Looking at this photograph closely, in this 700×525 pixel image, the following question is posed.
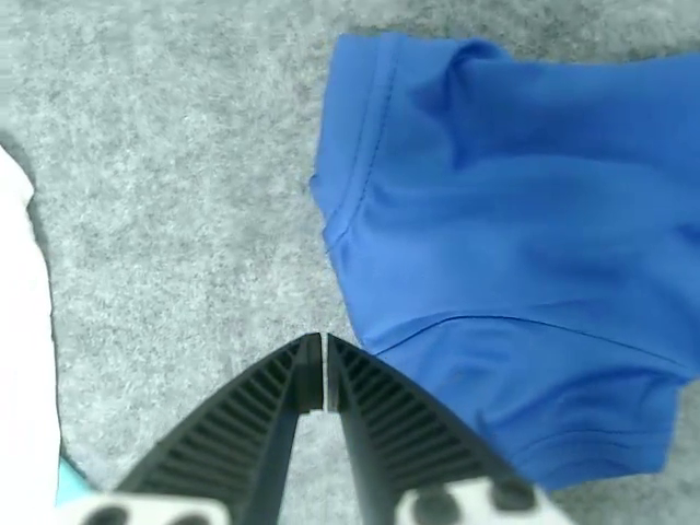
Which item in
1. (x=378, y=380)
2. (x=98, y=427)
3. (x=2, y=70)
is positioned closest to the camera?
(x=378, y=380)

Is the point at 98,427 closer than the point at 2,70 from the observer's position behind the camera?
No

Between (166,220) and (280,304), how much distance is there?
0.201 feet

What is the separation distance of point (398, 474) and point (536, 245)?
0.479 feet

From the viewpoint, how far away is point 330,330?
8.80 inches

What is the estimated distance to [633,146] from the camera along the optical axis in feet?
0.645

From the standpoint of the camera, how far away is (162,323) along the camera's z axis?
0.225m

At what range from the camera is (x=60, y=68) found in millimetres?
203

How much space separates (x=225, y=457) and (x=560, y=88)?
178mm

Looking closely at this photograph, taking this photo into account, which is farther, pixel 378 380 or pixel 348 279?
pixel 348 279

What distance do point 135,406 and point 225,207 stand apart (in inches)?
4.20

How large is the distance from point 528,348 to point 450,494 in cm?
15.5

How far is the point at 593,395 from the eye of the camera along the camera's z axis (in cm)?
21.9

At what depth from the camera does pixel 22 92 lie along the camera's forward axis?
206mm

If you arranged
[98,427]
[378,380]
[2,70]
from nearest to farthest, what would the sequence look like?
[378,380] → [2,70] → [98,427]

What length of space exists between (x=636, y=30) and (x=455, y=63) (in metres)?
0.074

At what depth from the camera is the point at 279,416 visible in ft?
0.328

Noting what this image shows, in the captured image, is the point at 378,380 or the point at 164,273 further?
the point at 164,273

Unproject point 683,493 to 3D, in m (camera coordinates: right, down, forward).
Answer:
(0.163, 0.112, 0.238)

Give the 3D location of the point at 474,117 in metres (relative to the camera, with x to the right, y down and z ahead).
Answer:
(0.049, -0.057, 0.194)

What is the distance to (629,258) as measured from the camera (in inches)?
8.08

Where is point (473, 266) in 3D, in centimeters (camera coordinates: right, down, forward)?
(5.2, 0.1, 20.6)

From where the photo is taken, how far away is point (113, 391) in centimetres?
23.4
